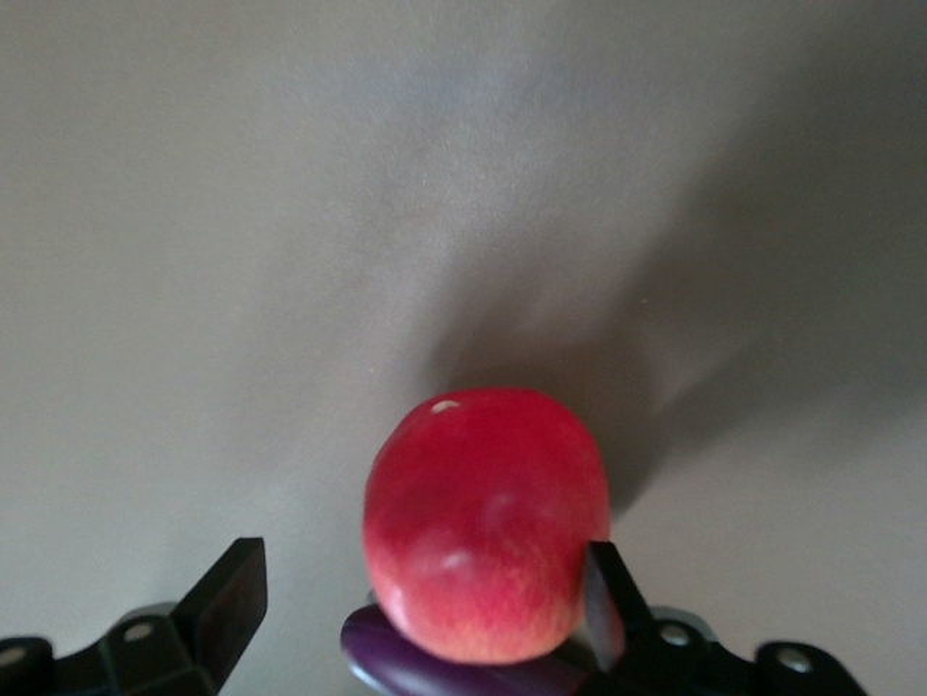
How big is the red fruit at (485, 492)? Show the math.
Real span ≈ 7.2 cm
Edges: (485, 389), (485, 663)
Span in the image = 663 - 389 = 274 px
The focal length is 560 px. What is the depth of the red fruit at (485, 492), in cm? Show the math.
Distance = focal length · real span / span in the image = 560 · 7.2 / 274 = 14.7 cm
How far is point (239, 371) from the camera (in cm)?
22.1
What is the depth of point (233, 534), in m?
0.259
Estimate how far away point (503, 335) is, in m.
0.185
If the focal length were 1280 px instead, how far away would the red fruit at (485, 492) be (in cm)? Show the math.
Distance = focal length · real span / span in the image = 1280 · 7.2 / 274 = 33.6 cm
